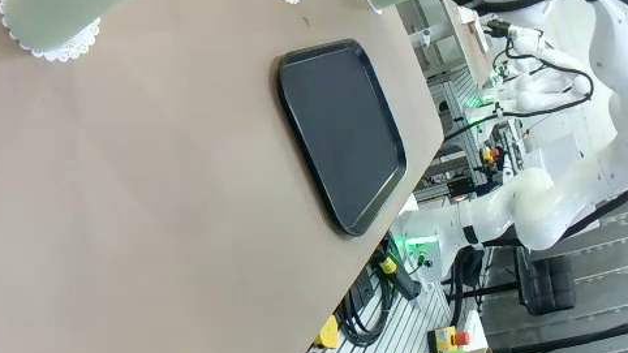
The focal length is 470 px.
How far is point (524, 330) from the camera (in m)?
3.918
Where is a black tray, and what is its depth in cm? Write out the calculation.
Pixel: (334, 103)
Edge pixels: (311, 48), (379, 210)
Apparent size = sqrt((379 - 311)^2 + (210 - 48)^2) = 176 px
Physical size: about 26.4 cm
Distance = focal length * physical size / apparent size = 470 * 26.4 / 176 = 70.5 cm
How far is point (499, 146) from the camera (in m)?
2.813
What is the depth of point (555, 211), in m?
0.955
